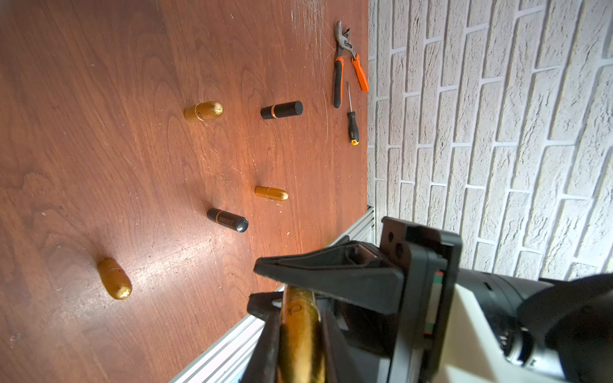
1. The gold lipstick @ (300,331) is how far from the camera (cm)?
7.9 cm.
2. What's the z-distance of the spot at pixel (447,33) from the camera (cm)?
56.2 cm.
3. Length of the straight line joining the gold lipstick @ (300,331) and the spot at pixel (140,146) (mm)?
282 mm.
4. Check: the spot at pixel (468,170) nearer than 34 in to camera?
Yes.
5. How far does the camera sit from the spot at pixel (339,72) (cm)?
53.0 cm.
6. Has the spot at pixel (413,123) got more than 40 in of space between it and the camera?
No.
